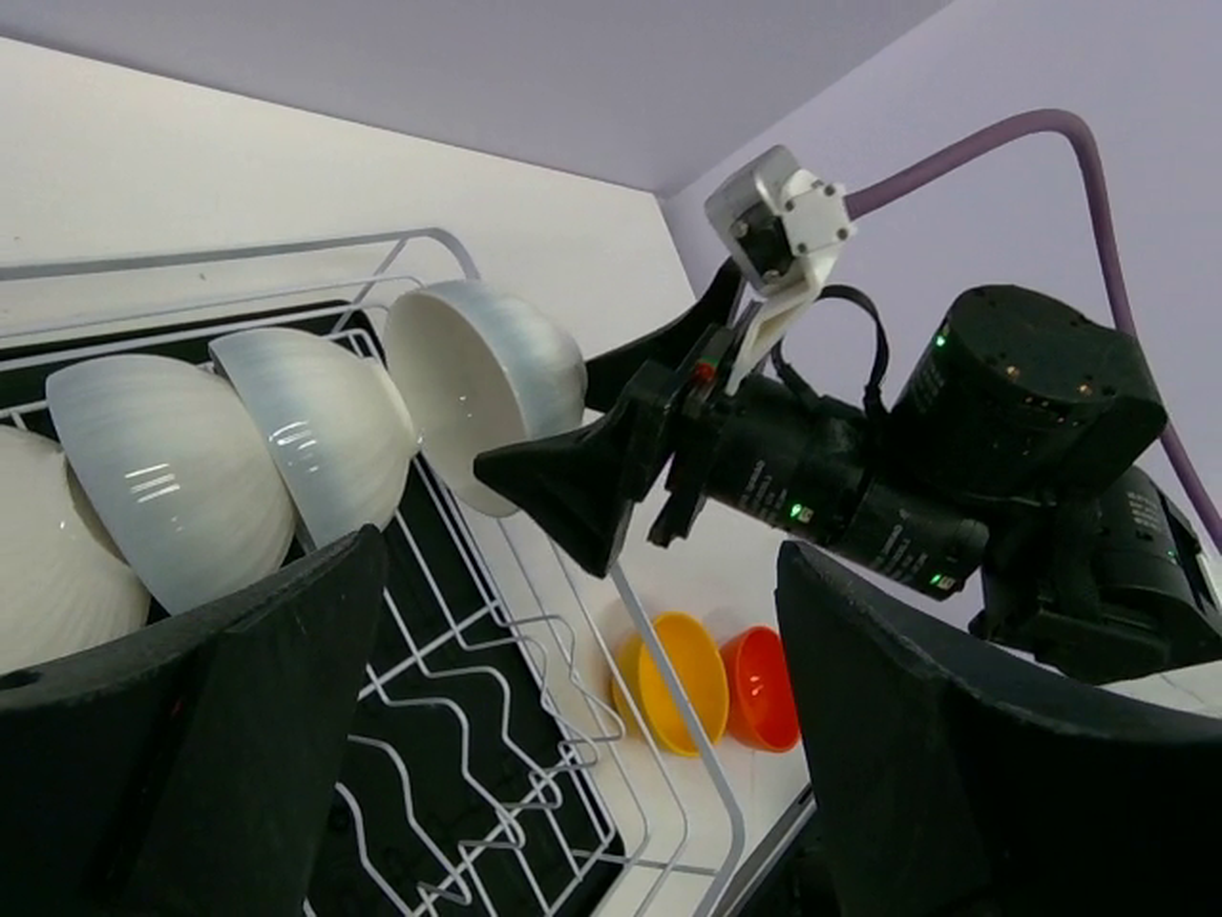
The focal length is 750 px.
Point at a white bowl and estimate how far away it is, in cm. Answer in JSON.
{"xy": [163, 444], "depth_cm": 26.8}
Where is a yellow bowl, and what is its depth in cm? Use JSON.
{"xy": [690, 648], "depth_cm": 62.8}
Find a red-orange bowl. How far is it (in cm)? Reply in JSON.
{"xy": [760, 725], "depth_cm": 69.0}
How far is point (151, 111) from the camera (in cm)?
47.6
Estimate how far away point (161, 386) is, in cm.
28.0
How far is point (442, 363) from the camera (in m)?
0.351
